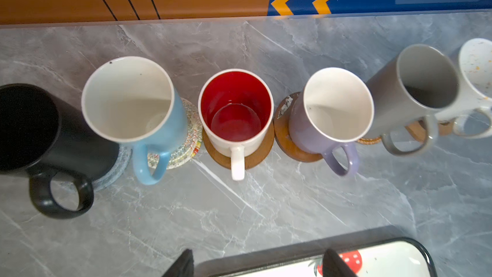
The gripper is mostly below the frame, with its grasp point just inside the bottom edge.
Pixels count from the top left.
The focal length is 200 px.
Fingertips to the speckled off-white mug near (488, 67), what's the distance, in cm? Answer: ~42.5 centimetres
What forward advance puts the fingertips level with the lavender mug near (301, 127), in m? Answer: ~0.169 metres
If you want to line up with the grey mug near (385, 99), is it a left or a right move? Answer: Right
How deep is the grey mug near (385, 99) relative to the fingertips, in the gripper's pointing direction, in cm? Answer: ~17.5 centimetres
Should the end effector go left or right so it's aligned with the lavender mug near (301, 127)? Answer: Right
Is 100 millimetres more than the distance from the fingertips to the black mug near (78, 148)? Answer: No
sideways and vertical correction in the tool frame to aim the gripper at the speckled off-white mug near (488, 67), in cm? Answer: 34.3 centimetres right, 6.1 centimetres up
